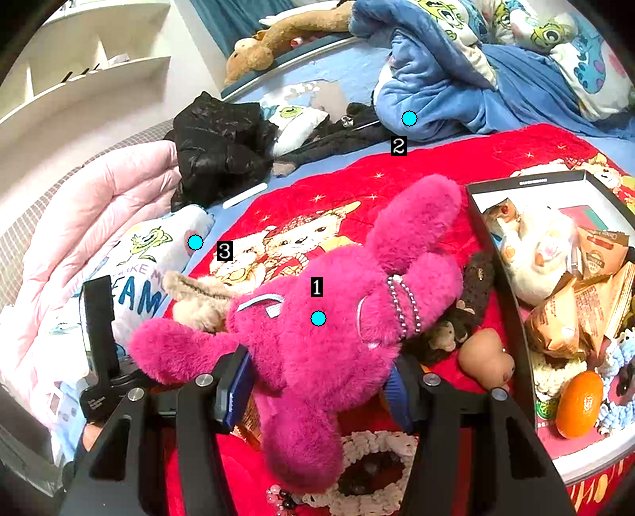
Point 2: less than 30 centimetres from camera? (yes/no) no
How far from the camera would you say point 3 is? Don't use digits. fifty-nine centimetres
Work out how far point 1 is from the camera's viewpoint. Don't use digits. nine centimetres
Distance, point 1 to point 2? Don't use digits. sixty-six centimetres
